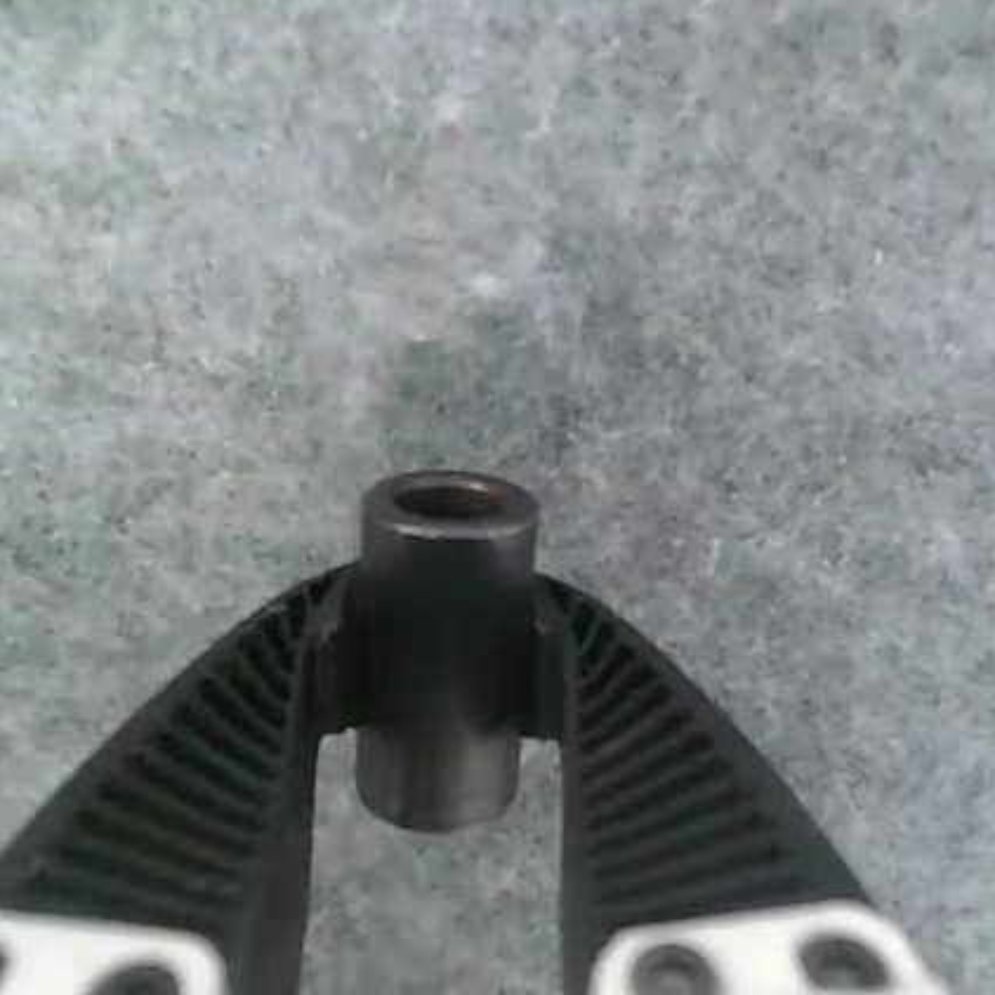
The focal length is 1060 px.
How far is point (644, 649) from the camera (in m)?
0.109
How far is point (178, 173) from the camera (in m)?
0.134
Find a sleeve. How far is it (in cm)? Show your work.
Position in the image: (444, 569)
Edge pixels: (439, 470), (439, 831)
Apparent size = 831 - 470 = 361 px
Physical size ≈ 4.0 cm
Distance from the camera = focal length × physical size / apparent size = 1060 × 4.0 / 361 = 11.7 cm
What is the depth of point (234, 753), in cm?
9.4
